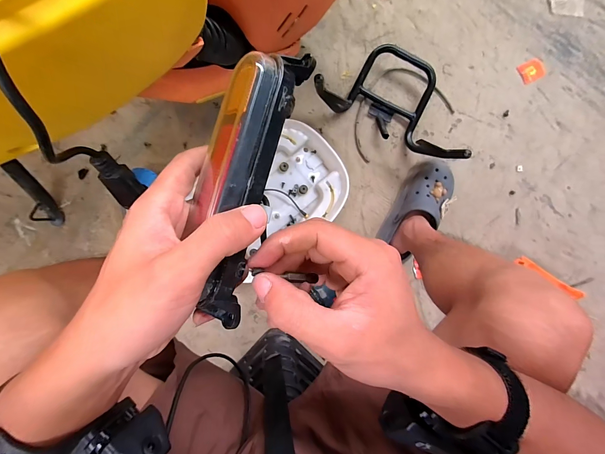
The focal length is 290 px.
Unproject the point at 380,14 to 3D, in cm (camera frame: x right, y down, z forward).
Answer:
(19.4, -52.8, 71.4)

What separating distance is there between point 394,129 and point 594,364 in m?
0.820

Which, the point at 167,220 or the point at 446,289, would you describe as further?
the point at 446,289

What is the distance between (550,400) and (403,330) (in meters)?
0.144

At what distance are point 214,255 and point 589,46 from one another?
115.8cm

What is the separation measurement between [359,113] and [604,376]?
947 mm

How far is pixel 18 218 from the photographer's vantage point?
596 millimetres

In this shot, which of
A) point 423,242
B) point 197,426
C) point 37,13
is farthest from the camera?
point 423,242

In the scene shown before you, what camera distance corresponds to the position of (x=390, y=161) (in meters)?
0.707

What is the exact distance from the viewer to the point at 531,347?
0.250m

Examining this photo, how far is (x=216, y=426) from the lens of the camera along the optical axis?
36.8cm

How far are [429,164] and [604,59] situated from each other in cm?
62.9

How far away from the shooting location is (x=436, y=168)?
2.164ft

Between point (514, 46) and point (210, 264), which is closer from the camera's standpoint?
point (210, 264)

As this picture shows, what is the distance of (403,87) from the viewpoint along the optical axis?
0.714 m

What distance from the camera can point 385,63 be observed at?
0.706 meters

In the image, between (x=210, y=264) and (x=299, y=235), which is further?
(x=299, y=235)

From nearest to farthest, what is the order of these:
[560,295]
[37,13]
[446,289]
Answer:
[37,13] < [560,295] < [446,289]

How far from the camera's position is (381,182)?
2.319 feet

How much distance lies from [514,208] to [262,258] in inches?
31.85

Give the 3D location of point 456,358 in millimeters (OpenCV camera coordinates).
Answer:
(99, 85, 190)

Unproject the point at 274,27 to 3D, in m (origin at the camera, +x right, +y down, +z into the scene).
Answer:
(-0.039, -0.277, 0.398)

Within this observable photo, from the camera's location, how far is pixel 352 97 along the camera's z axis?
2.221 feet
